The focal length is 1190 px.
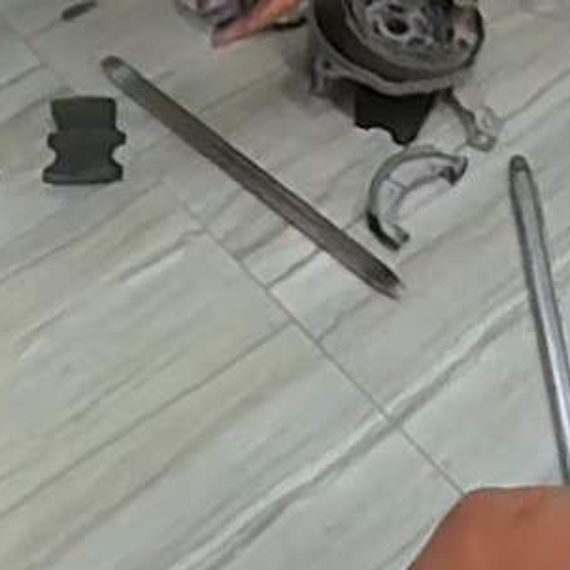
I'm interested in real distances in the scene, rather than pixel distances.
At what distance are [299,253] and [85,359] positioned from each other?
6.22 inches

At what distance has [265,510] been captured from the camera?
0.716m

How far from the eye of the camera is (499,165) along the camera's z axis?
84.5cm

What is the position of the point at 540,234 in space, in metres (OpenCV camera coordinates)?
(0.177, -0.035, 0.812)

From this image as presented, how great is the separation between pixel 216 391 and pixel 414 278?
0.503ft

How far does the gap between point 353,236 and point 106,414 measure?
0.673 feet

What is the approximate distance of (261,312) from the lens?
788mm

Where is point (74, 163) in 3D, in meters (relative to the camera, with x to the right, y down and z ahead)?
(-0.149, -0.087, 0.853)

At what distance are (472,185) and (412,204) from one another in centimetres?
4.7

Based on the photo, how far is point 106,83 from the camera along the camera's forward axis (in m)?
0.896

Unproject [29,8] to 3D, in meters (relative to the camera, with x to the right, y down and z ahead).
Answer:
(-0.200, -0.217, 0.941)

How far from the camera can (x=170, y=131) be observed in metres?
0.869

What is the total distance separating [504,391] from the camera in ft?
2.475

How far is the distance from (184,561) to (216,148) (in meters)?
0.308

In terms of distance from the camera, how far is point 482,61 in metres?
0.898

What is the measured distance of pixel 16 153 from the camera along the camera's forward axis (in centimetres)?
85.5

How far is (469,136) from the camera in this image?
862 mm
